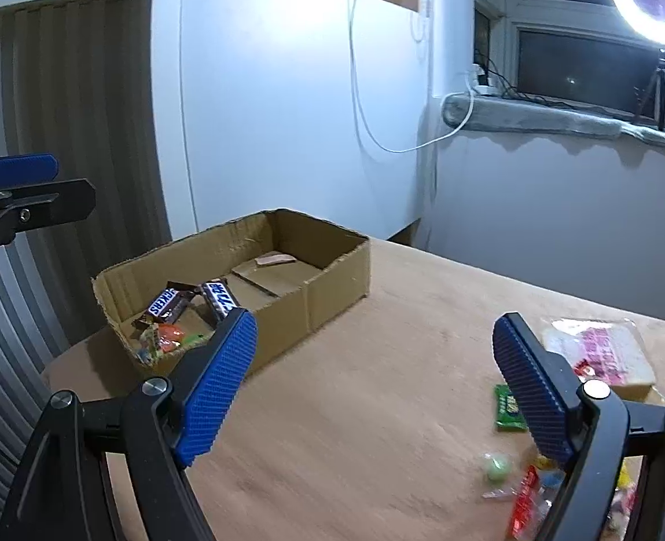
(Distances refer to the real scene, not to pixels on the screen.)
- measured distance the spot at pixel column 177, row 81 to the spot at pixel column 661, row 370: 59.5 cm
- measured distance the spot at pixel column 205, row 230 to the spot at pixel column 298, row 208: 19.7 cm
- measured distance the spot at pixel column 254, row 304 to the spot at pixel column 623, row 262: 76.6 cm
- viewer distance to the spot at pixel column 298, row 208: 57.0 cm
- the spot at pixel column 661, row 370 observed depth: 22.8 cm
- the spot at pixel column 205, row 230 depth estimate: 40.8 cm
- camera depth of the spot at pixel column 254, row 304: 38.0 cm
